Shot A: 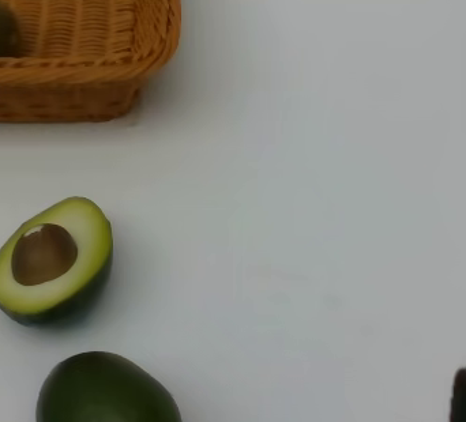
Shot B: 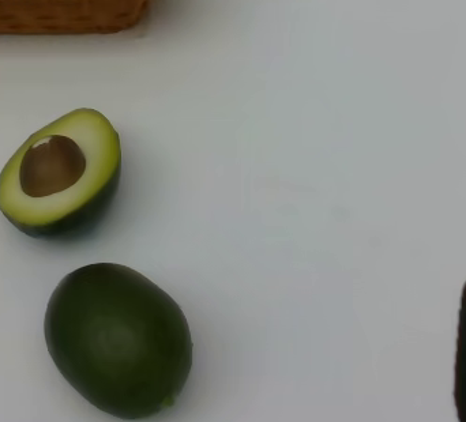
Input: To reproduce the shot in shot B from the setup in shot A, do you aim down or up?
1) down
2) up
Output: 1
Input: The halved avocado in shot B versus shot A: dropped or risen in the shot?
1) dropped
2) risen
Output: 2
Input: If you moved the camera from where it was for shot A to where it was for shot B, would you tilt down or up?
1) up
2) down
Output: 2
